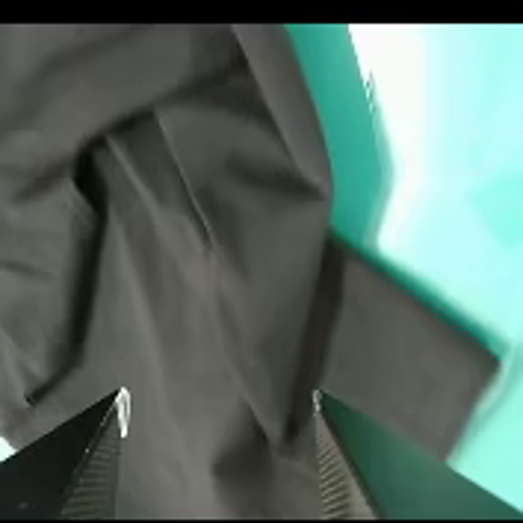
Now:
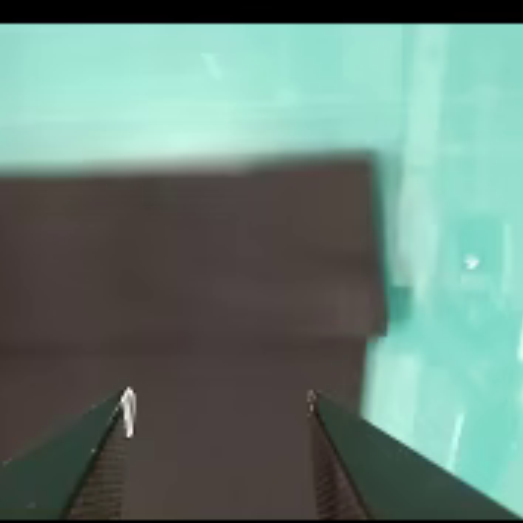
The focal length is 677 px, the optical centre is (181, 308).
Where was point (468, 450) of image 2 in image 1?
out of view
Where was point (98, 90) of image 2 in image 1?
out of view
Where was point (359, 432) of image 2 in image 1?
on the gripper
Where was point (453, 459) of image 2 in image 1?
out of view
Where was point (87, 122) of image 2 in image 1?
out of view
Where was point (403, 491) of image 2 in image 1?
on the gripper
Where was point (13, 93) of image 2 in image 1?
out of view
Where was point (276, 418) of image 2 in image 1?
out of view
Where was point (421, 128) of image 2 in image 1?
out of view
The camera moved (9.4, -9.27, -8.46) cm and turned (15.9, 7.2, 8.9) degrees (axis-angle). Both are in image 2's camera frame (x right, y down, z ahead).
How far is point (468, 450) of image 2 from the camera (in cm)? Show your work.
Same point in image 1: out of view, so can't triangulate
Depth by eye ~ 34.7 cm
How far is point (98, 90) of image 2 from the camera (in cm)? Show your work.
Same point in image 1: out of view, so can't triangulate
Depth by eye ~ 39.6 cm
